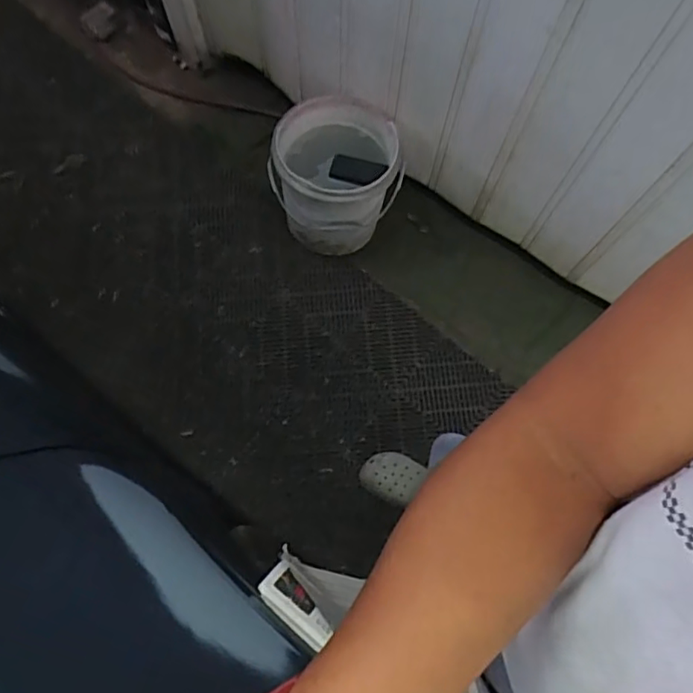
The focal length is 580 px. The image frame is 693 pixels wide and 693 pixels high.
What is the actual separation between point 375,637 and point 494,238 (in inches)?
57.34

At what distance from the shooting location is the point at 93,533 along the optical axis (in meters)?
0.498

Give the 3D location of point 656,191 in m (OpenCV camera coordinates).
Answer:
(0.601, -0.300, 1.120)

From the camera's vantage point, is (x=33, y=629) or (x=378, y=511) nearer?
(x=33, y=629)

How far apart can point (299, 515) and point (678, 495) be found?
4.063 feet

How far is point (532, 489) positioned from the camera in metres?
0.302

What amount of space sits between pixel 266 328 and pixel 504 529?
127.2cm

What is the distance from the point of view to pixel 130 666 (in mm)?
435

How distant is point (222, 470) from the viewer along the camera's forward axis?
1.410 m

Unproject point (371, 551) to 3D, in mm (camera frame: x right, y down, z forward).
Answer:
(60, 497, 1395)

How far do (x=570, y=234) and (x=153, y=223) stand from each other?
1107 mm

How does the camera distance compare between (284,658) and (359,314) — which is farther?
(359,314)

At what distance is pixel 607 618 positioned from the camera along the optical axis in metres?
0.312

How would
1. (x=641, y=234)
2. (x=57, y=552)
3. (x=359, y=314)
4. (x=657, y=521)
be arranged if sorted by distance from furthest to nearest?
(x=359, y=314), (x=641, y=234), (x=57, y=552), (x=657, y=521)

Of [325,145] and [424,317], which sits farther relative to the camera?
[424,317]

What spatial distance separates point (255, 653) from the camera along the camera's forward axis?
0.507 meters

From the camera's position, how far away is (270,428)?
147.4cm

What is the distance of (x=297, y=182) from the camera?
51.33 inches

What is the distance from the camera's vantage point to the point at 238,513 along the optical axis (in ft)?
4.558

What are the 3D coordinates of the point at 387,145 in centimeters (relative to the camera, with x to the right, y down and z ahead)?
(10.0, -49.3, 141.5)

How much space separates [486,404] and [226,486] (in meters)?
0.684

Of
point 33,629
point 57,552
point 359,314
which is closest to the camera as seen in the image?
point 33,629

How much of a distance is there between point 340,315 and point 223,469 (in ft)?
1.639
